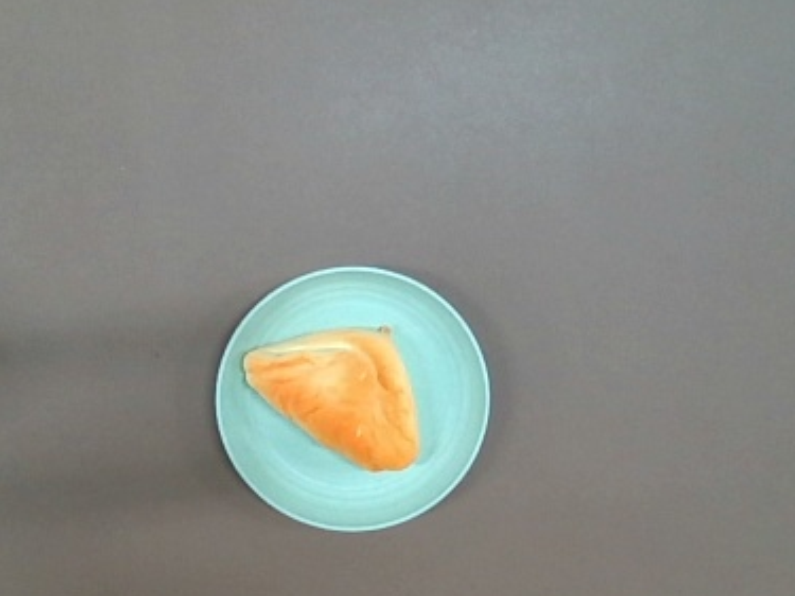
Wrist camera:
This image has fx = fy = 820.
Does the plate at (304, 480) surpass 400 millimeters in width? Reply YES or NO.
NO

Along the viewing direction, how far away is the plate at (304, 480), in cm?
62.1 centimeters

